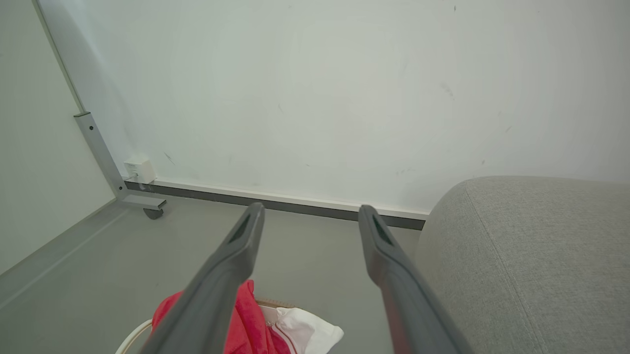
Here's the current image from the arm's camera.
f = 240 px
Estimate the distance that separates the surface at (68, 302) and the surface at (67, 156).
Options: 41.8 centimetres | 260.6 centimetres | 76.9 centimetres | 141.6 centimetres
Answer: 41.8 centimetres
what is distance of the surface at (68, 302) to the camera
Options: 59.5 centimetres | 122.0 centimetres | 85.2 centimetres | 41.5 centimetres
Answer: 59.5 centimetres
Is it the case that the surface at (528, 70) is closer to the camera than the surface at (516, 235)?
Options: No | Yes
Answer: No
